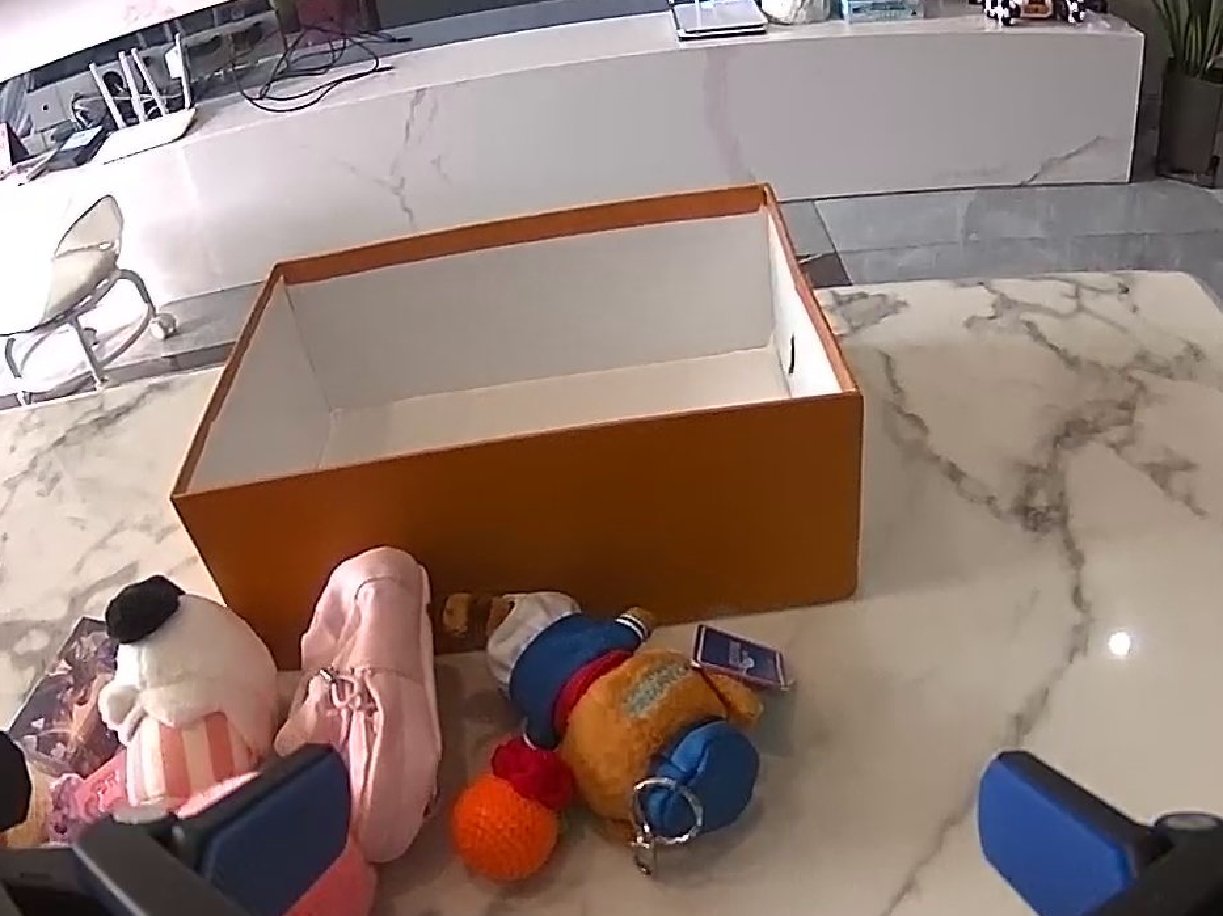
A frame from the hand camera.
Q1. Looking at this image, is the orange crocheted ball too wide for a gripper whose fingers open to 2.1 centimeters?
a. No
b. Yes
A1. b

Q2. Suppose the orange box seen at [514, 347] doesn't move. Would the orange crocheted ball have to travel farther from the camera or closer to the camera to reach it?
a. closer
b. farther
A2. b

Q3. To get the orange box seen at [514, 347] onto the orange crocheted ball, is the required image direction down or up?
a. up
b. down
A3. b

